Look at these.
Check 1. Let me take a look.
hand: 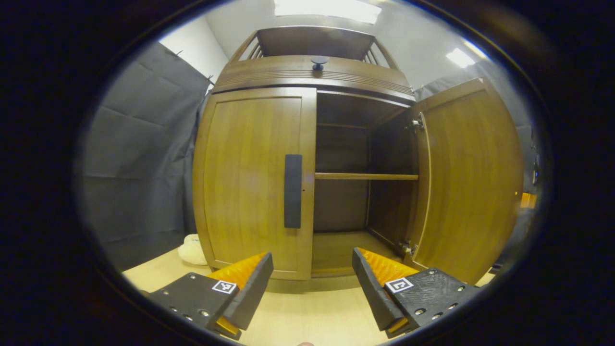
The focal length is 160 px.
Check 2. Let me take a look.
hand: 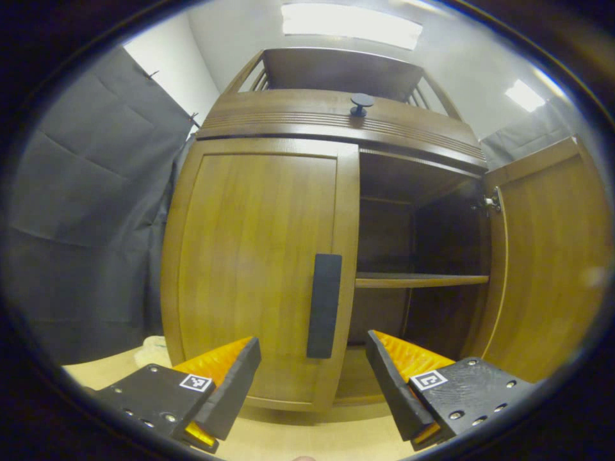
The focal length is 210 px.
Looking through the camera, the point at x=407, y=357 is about 0.078 m away.
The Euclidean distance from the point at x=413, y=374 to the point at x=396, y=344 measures 0.034 m.
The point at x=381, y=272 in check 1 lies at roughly 0.077 m from the camera.
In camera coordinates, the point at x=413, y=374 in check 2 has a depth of 0.061 m.
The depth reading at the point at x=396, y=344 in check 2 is 0.095 m.
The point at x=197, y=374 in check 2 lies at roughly 0.061 m from the camera.
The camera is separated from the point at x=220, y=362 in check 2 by 0.077 m.
